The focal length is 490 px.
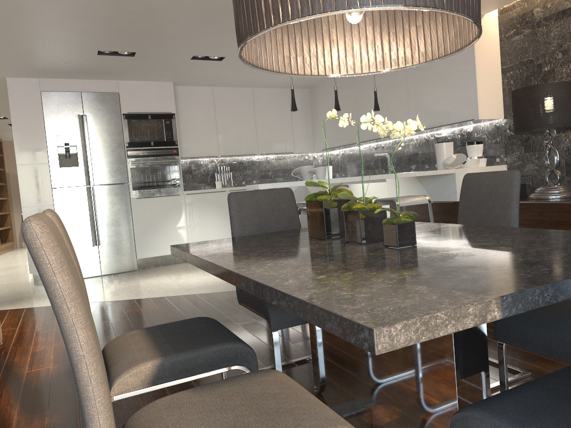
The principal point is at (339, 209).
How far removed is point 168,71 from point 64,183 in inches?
74.3

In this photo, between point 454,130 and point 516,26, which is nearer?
point 516,26

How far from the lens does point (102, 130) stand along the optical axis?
628 centimetres

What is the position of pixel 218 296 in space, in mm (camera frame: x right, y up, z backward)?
(-1124, -808, -4548)

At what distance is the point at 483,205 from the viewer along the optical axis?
94.9 inches

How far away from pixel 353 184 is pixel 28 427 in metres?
4.66

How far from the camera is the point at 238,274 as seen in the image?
1284 millimetres

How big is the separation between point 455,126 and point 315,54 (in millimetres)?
4007

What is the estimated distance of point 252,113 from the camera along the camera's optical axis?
7.53m

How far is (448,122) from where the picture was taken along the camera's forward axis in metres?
5.22

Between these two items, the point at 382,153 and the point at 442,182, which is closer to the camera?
the point at 442,182

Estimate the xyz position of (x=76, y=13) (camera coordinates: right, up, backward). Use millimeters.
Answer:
(-2128, 1590, -3975)

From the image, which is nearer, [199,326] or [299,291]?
[299,291]

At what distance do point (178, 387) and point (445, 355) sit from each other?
171cm

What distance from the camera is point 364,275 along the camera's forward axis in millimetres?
1124

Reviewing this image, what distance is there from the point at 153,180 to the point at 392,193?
10.7 feet

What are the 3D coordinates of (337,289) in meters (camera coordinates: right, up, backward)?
(-0.01, -0.16, -1.00)

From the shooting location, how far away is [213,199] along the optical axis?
6.99m

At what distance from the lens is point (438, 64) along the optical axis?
528cm

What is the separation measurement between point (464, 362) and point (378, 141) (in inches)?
224

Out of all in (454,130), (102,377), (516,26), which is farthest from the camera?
(454,130)

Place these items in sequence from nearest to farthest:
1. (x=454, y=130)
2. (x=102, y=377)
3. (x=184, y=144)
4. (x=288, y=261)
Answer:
(x=102, y=377) < (x=288, y=261) < (x=454, y=130) < (x=184, y=144)

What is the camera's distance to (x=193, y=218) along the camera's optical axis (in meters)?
6.86
